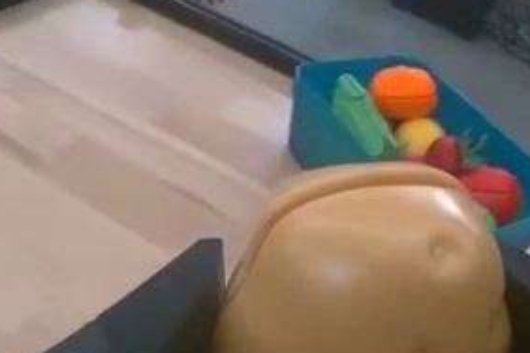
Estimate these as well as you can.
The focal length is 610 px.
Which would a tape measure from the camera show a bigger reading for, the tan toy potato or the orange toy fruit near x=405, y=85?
the orange toy fruit
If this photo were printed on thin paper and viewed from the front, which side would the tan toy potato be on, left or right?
right
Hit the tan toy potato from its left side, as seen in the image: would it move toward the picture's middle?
no
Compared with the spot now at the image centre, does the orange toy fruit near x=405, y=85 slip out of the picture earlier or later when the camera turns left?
earlier
